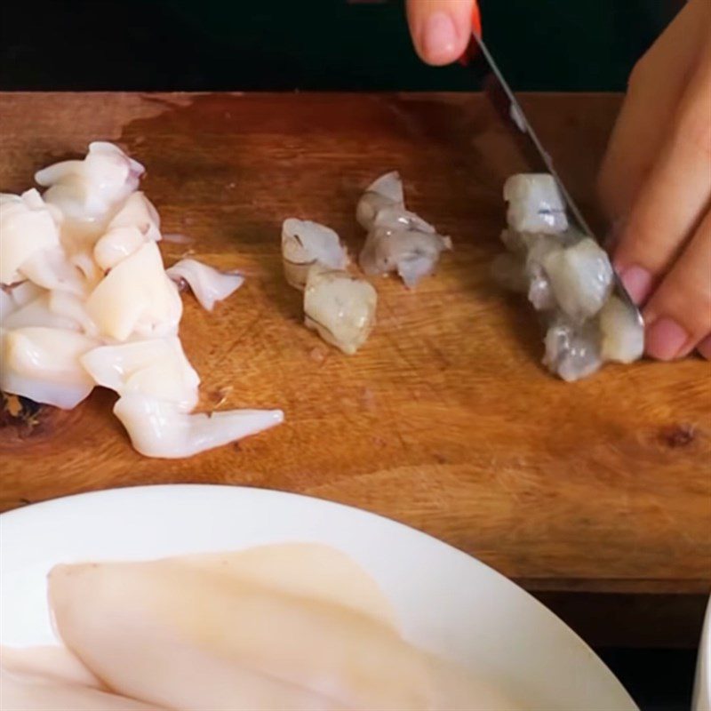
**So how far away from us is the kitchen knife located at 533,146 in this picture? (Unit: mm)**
The depth is 589 mm.

